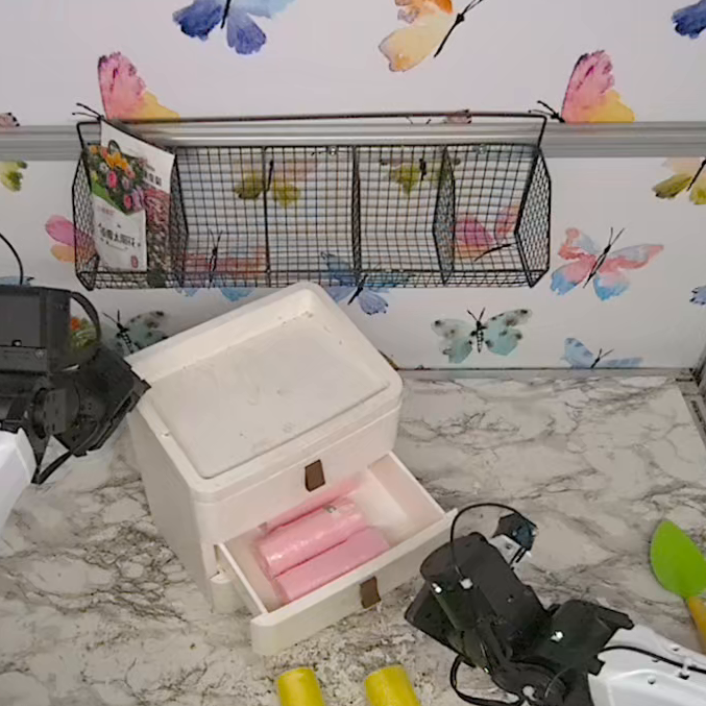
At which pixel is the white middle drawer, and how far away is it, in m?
(295, 569), 0.880 m
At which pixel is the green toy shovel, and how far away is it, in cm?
(678, 561), 101.6 cm
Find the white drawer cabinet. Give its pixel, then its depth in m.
(266, 431), 0.850 m
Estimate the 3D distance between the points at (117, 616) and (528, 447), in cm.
62.1
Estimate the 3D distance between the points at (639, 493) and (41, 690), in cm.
82.5
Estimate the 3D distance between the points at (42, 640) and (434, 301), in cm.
72.2
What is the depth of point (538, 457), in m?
1.13
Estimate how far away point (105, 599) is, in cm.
98.9
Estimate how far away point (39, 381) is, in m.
0.60
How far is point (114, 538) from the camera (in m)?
1.04
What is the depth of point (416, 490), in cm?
91.4
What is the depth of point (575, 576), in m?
1.01
